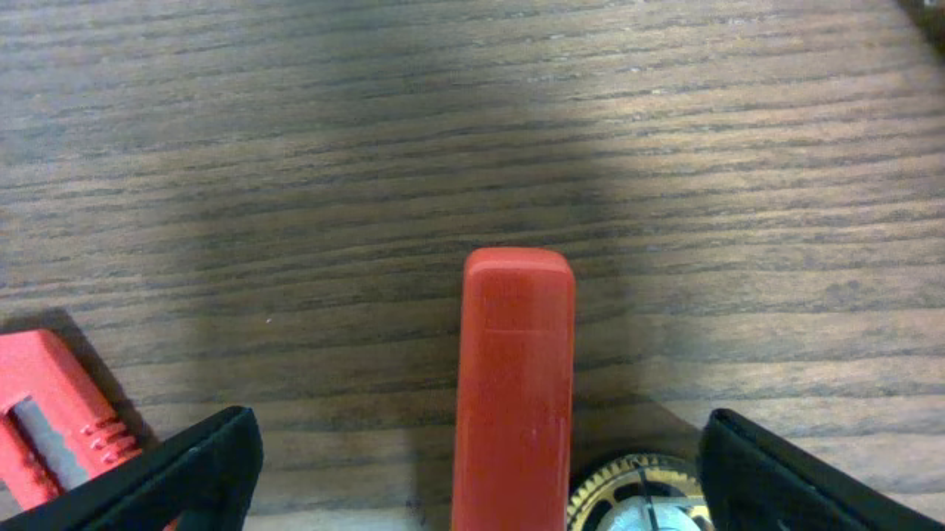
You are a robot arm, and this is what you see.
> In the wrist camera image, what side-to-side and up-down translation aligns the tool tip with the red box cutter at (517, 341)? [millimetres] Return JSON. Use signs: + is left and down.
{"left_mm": -8, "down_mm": -24}
